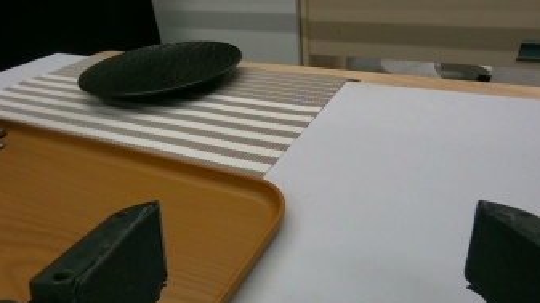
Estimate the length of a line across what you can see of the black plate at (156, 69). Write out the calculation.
Actual size ~ 20.4 cm
Edge pixels: (79, 85), (241, 53)
Apparent size = sqrt((241 - 79)**2 + (85 - 53)**2) = 165 px
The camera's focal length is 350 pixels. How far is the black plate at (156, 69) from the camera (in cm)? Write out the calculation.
Depth = focal length * actual size / apparent size = 350 * 20.4 / 165 = 43.3 cm
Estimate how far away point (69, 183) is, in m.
0.277
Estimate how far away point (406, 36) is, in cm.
130.6
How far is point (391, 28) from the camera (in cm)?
130.9
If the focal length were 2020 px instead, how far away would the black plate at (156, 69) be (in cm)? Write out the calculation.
Depth = focal length * actual size / apparent size = 2020 * 20.4 / 165 = 249.7 cm
